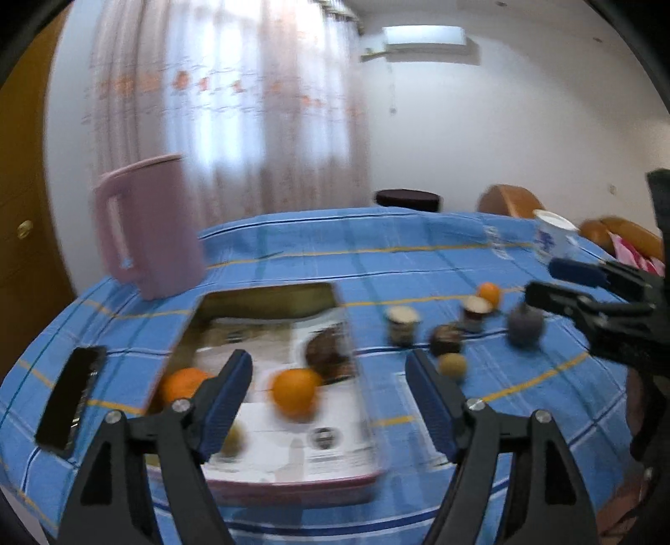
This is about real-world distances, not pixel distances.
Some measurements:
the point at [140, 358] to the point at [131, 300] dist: 0.174 meters
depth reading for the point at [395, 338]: 0.240 meters
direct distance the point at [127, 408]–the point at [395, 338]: 0.270 meters
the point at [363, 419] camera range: 0.170 meters
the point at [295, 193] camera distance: 1.519 meters
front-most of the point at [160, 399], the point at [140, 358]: the point at [160, 399]
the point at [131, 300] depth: 0.335 meters
